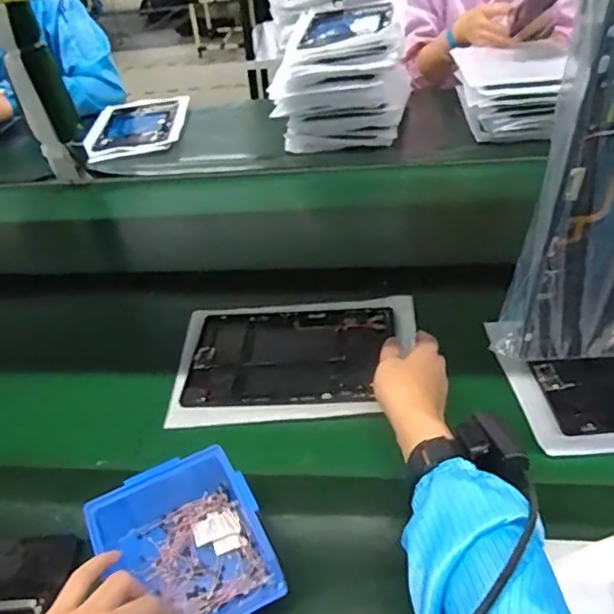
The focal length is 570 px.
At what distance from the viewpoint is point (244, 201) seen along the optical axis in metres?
1.002

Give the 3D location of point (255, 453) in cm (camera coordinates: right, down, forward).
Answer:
(-5.2, 14.7, 56.1)

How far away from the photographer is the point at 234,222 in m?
1.012

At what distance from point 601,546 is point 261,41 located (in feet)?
6.905

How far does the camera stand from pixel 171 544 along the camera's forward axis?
0.475 meters

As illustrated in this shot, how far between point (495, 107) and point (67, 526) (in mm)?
926

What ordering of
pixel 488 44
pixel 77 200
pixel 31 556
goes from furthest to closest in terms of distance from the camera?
pixel 488 44, pixel 77 200, pixel 31 556

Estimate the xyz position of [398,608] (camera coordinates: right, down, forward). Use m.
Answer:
(0.071, 0.234, 0.426)

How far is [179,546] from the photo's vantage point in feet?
1.547

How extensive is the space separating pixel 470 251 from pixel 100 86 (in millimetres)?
964

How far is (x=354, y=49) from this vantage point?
1001mm

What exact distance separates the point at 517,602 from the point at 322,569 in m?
0.212

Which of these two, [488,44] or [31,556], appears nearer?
[31,556]

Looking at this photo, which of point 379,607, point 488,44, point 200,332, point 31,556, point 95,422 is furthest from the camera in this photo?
point 488,44

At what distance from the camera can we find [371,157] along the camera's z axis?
3.457ft

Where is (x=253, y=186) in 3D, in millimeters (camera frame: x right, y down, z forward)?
(-97, -213, 1044)

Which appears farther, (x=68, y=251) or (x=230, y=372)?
(x=68, y=251)

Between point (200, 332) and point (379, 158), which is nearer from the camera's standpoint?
point (200, 332)

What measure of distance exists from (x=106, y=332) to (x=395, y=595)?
1.829 ft

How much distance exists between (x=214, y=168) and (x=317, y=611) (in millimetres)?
854

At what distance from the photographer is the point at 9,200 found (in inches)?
41.54

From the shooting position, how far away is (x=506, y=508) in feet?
1.152

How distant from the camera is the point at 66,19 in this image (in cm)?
129.7
